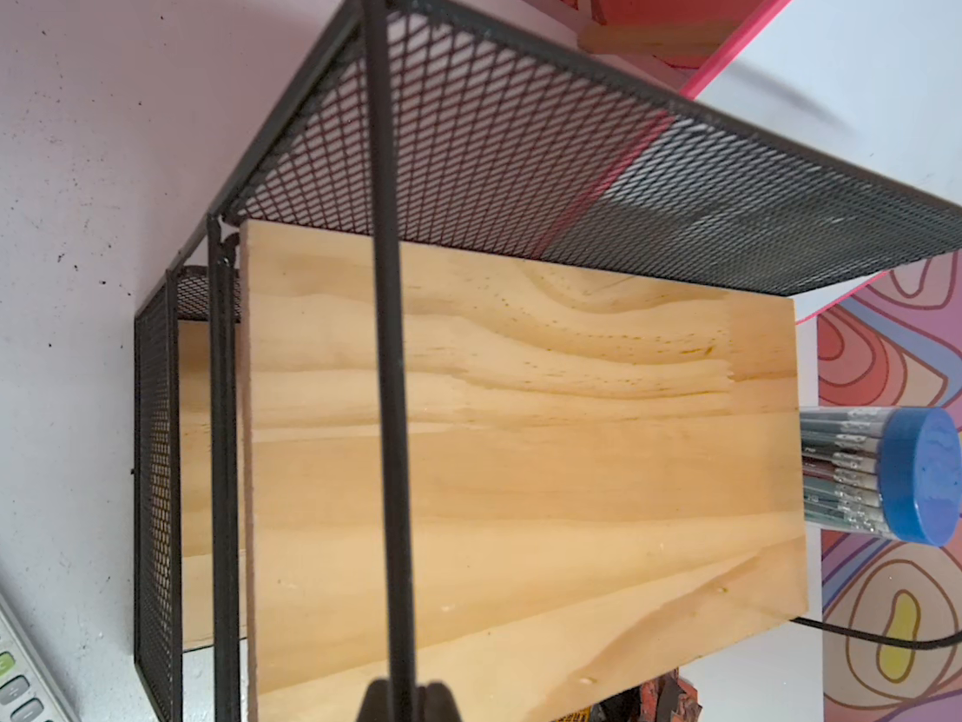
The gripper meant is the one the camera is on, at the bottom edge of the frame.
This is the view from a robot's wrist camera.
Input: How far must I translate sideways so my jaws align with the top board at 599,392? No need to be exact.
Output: 7 centimetres right
